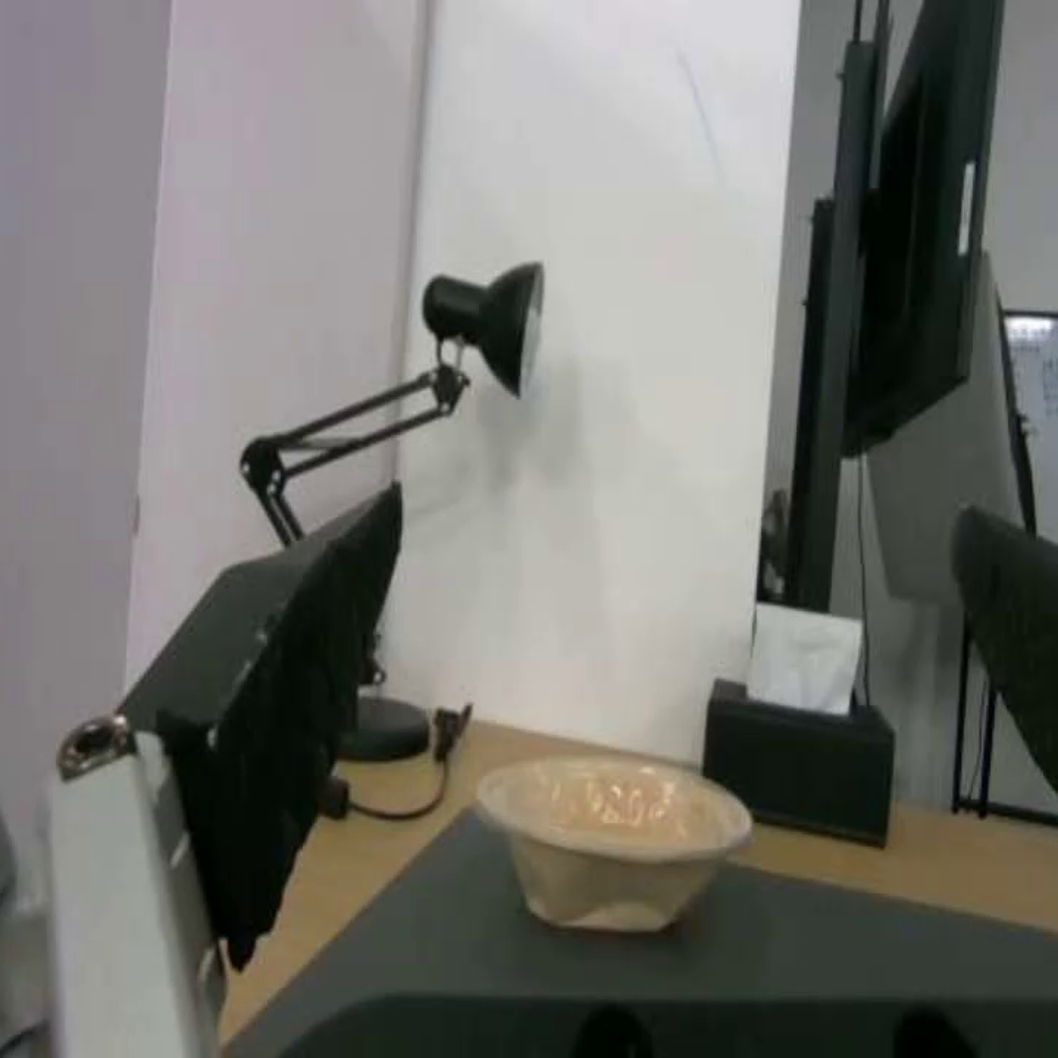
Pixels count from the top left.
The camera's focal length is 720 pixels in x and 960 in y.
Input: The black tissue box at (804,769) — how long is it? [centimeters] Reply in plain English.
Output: I'd put the black tissue box at (804,769) at 19.5 centimetres.
